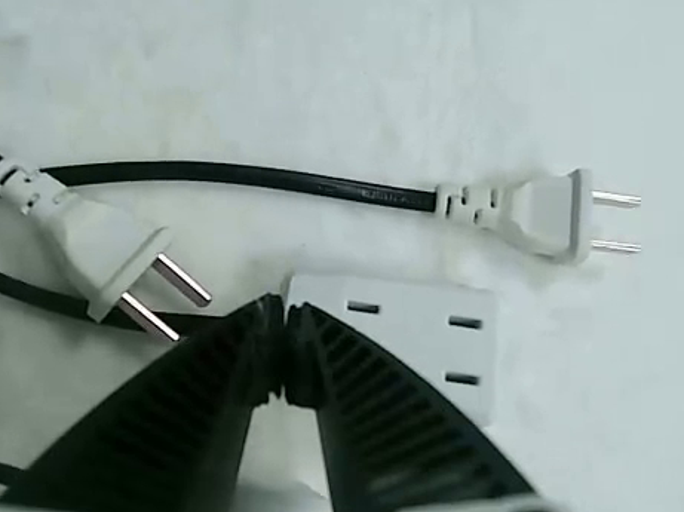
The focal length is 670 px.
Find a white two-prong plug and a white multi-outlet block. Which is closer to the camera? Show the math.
White two-prong plug: pixel (540, 215), depth ≈ 17.1 cm
White multi-outlet block: pixel (438, 327), depth ≈ 14.7 cm
Compare the depths: 14.7 < 17.1
Answer: white multi-outlet block
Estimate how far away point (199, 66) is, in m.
0.175
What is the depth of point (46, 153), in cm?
16.2
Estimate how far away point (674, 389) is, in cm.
17.7
